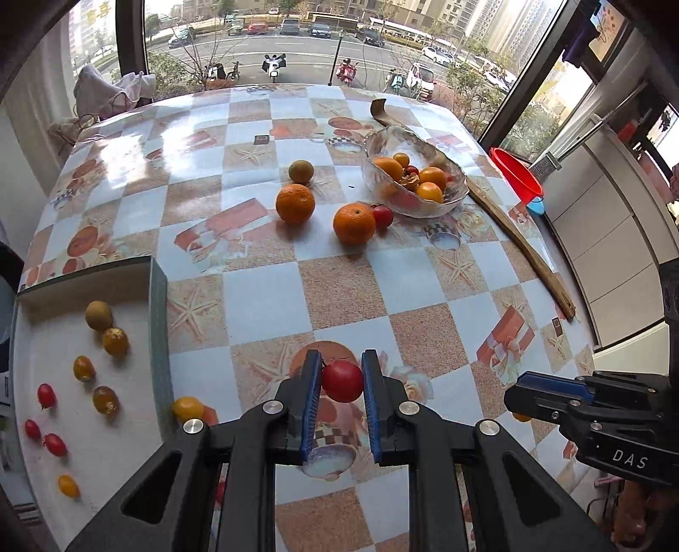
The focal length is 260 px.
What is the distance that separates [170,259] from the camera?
0.658 feet

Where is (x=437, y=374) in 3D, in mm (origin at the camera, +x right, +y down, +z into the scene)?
(82, 73, 208)

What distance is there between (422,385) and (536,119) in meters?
2.60

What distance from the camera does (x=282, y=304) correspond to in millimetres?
207

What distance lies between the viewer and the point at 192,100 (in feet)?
0.99

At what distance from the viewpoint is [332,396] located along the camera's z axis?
4.54 inches

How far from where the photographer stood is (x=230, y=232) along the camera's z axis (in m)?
0.23

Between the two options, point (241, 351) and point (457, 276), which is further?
point (457, 276)

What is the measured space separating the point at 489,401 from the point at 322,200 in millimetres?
264

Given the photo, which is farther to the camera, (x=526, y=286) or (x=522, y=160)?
(x=522, y=160)

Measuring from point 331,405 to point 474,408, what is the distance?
13.2 cm

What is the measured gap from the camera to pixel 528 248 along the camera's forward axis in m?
0.30

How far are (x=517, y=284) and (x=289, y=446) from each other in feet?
1.05

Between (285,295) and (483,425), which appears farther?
(285,295)

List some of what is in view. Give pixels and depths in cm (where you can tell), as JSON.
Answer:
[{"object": "grey-rimmed tray", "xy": [158, 322], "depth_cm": 15.7}, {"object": "glass bowl", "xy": [413, 174]}, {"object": "checkered tablecloth", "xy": [271, 297], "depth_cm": 20.7}, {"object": "red tomato", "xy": [341, 381], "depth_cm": 11.3}]

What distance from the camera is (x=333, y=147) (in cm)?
30.7

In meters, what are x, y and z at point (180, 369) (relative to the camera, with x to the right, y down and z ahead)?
(-0.123, 0.061, 0.166)

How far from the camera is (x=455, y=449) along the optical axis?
0.211 ft
